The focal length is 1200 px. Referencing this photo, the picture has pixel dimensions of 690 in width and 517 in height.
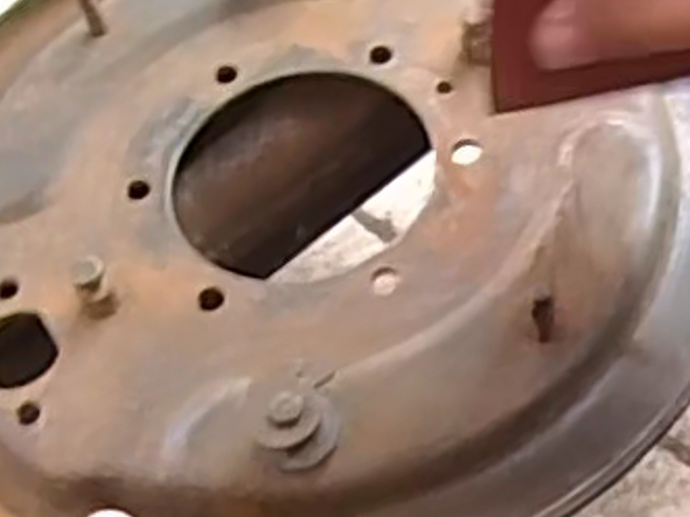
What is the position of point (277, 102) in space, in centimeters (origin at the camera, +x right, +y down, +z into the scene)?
(-2.5, -5.8, 46.3)

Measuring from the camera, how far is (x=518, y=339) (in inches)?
14.21

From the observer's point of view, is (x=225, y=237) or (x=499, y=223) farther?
(x=225, y=237)

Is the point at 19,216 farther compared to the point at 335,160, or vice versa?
the point at 335,160

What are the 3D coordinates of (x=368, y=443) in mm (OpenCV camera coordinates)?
(7, 55, 351)

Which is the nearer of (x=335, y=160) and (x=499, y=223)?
(x=499, y=223)

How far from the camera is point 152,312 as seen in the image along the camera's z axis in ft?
1.29

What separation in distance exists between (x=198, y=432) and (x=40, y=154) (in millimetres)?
136

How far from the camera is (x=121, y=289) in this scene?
40.2cm

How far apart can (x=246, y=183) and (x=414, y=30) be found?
0.09 metres

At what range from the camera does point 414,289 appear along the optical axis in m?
0.38

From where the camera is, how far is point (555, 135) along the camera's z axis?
0.41 meters

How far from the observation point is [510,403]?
35.3 centimetres

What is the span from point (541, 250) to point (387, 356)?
0.06m

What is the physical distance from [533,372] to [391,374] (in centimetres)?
4.3

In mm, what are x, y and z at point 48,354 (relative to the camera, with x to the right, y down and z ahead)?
(-93, 31, 391)

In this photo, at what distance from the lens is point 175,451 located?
1.179 ft

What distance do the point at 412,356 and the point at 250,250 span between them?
0.13 m

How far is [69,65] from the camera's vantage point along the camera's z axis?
463 millimetres

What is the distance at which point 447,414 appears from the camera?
354mm

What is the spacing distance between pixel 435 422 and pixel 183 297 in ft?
0.32
